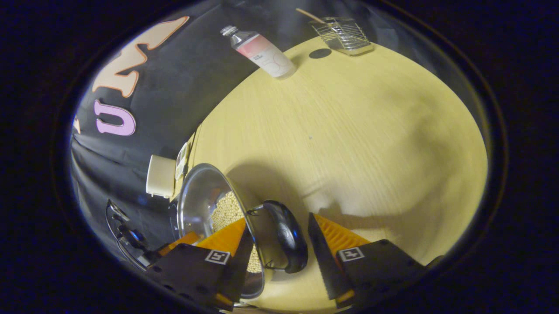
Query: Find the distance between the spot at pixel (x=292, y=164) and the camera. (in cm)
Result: 19.8 centimetres
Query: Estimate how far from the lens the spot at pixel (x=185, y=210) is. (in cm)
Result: 25.4 centimetres
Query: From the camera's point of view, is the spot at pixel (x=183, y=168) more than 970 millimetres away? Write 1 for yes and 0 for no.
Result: 0
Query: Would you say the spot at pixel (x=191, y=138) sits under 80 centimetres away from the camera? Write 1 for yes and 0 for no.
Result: 1
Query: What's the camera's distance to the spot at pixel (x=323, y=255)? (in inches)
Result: 3.1 inches
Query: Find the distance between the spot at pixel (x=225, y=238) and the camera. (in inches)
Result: 3.6 inches
